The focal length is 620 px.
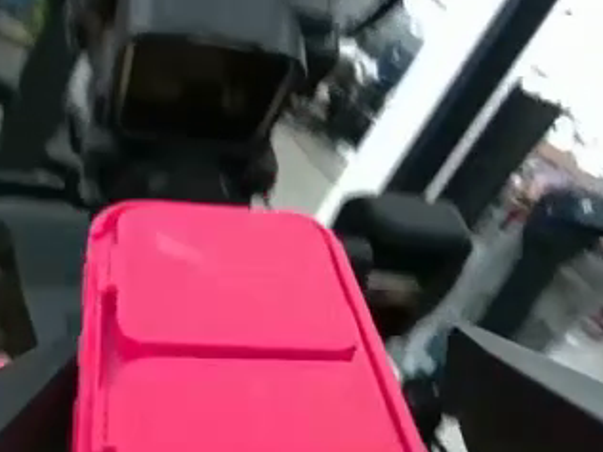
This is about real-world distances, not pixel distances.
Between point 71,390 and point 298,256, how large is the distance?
0.144 feet

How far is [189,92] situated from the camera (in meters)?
0.164

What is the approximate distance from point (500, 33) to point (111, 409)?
60.1 centimetres

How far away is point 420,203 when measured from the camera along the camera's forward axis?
0.671 ft

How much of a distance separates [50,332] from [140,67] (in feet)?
0.229

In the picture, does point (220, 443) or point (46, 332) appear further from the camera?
point (46, 332)

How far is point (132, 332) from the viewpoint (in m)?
0.086

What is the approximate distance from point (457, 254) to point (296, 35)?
0.083 metres

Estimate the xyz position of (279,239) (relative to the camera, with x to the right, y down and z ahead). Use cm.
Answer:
(-0.4, 0.2, 11.1)

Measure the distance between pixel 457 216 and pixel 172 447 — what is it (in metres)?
0.148

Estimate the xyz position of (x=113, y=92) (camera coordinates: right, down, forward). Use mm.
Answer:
(-51, -36, 163)

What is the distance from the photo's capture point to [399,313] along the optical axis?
0.701 feet

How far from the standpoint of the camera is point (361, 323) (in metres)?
0.100

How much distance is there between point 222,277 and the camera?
0.100m

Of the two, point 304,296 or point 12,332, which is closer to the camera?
point 304,296

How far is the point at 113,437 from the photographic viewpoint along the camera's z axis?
0.074m

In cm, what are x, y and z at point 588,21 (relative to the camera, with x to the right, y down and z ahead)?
(191.7, -137.9, 446.8)

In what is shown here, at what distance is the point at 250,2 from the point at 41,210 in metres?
0.076

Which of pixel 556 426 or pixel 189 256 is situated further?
pixel 189 256

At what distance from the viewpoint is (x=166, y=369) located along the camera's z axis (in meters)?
0.084

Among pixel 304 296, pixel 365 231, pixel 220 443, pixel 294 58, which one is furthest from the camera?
pixel 365 231

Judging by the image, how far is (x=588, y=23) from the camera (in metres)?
4.469

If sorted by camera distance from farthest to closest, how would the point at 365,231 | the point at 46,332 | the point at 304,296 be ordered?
1. the point at 365,231
2. the point at 46,332
3. the point at 304,296
